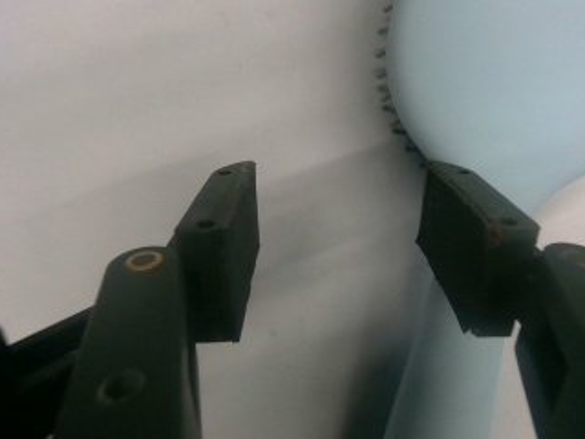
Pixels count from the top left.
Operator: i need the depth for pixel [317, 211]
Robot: Pixel [317, 211] sits about 0.132 m away.
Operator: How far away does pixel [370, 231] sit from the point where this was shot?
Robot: 0.132 m or so.
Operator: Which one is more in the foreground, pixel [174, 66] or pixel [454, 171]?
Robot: Pixel [454, 171], by the look of it.
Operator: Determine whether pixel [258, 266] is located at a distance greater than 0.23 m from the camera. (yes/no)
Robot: no
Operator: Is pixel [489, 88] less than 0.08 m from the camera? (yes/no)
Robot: no
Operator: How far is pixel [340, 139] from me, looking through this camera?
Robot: Looks like 0.132 m.
